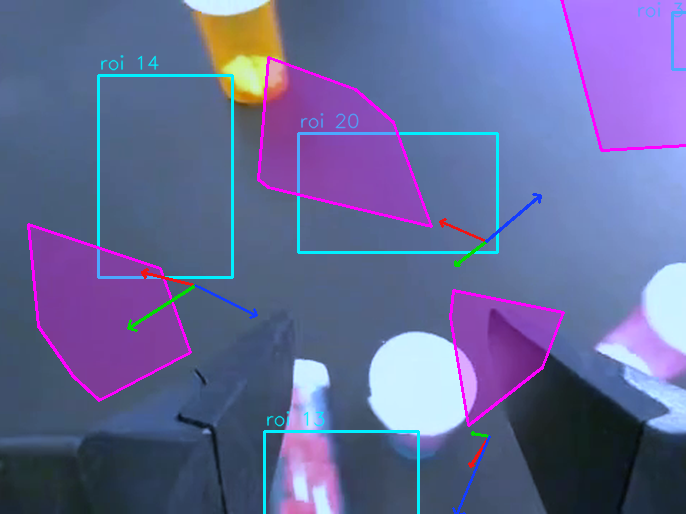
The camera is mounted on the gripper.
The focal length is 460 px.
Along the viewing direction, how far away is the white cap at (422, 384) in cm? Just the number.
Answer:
12.3
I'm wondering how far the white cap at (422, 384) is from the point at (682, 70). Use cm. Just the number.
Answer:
27.6
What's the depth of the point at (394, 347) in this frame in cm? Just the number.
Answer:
13.0
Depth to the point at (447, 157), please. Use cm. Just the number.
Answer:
24.8
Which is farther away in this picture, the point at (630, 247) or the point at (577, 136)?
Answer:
point at (577, 136)
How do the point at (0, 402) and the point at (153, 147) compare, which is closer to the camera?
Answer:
point at (0, 402)
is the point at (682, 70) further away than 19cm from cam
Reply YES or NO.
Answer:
YES
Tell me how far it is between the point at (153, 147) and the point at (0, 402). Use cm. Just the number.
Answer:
14.9
